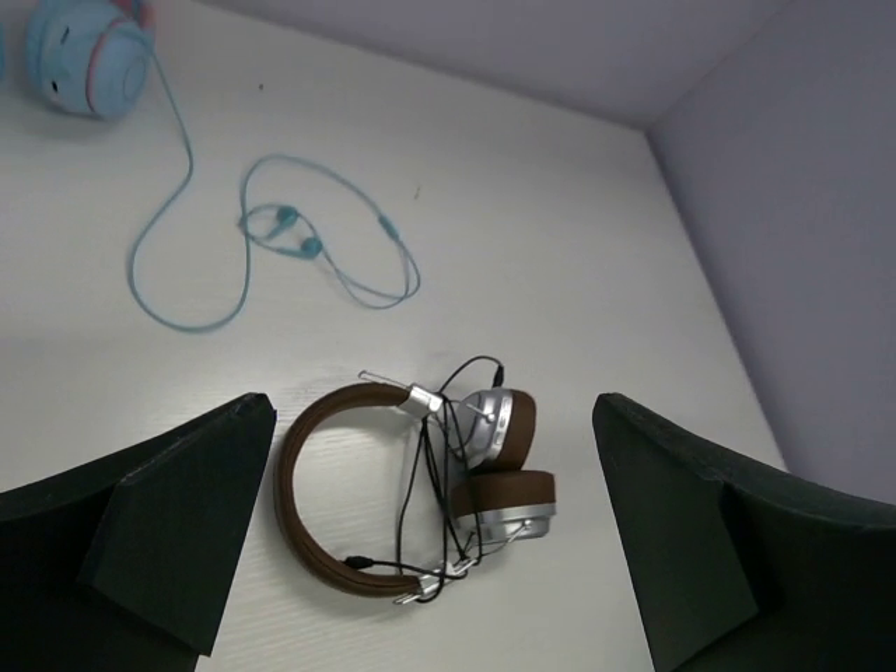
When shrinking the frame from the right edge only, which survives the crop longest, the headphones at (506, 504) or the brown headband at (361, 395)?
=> The brown headband
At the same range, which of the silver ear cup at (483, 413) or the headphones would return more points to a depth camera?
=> The headphones
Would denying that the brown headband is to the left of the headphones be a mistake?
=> Yes
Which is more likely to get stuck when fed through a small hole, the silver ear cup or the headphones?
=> The headphones
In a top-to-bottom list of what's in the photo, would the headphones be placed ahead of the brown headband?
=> No
